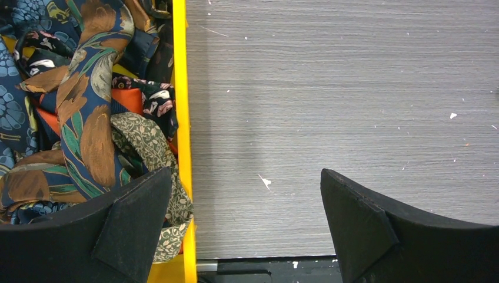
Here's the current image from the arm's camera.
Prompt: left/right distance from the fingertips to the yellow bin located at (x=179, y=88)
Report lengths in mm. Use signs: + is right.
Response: -69

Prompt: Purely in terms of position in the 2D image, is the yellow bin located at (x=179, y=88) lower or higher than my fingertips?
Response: higher

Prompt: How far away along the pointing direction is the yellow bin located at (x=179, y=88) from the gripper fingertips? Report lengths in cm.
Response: 12.7

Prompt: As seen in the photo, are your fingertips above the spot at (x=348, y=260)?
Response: yes

